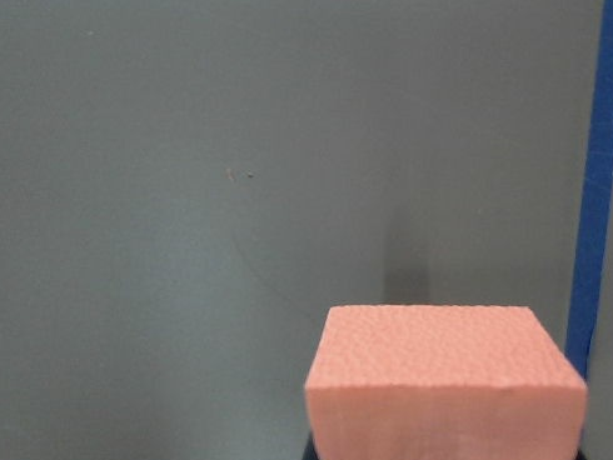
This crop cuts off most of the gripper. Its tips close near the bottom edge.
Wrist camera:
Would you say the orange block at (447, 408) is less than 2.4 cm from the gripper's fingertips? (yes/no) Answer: no
